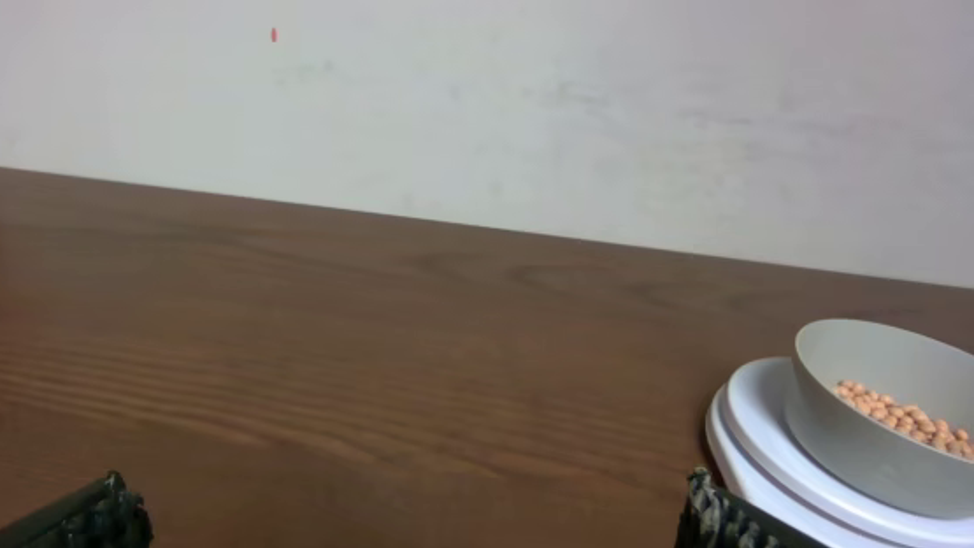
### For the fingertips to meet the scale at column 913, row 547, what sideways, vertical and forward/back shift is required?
23.8 centimetres right; 14.6 centimetres down; 12.4 centimetres forward.

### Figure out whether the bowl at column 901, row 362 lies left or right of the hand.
Right.

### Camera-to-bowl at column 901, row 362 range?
33.1 centimetres.

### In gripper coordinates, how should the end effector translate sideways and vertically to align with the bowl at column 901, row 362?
28.5 centimetres right; 9.8 centimetres down.

